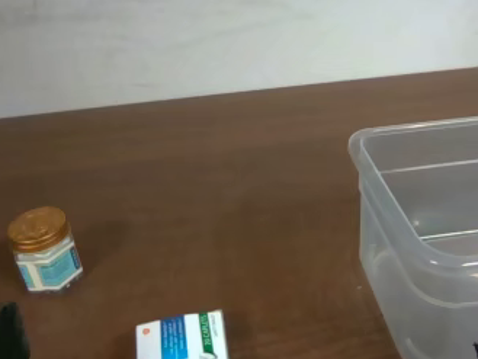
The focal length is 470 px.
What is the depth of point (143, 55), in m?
0.60
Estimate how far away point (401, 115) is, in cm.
55.0
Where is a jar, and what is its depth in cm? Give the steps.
Location: (39, 230)
Edges: (32, 211), (58, 290)
Span in pixels = √((58 − 32)² + (290 − 211)²) = 83 px
Physical span ≈ 5.9 cm
Distance = focal length × physical span ÷ span in pixels = 470 × 5.9 ÷ 83 = 33.4 cm
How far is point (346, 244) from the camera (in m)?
0.36
